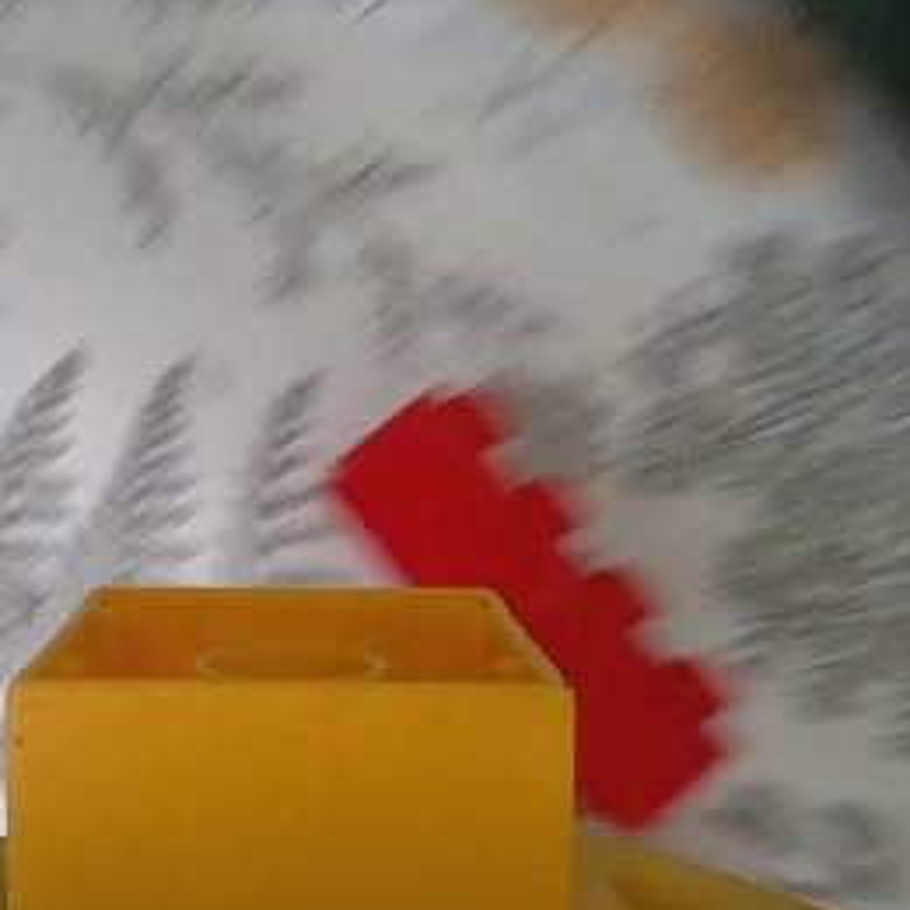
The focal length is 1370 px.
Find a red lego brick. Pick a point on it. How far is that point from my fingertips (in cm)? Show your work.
Where the fingertips would meet: pixel (279, 908), depth ~ 9.3 cm
Red lego brick: pixel (418, 484), depth ~ 19.5 cm
Ahead = object depth - fingertip depth = 19.5 - 9.3 = 10.2 cm
Right of the fingertips ~ 2.1 cm
Down from the fingertips ~ -2.2 cm
Distance = sqrt(ahead**2 + right**2 + down**2) = sqrt(10.2**2 + 2.1**2 + (-2.2)**2) = 10.6 cm
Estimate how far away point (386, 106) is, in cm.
22.8
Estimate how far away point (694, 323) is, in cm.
22.2
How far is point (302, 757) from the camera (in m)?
0.07
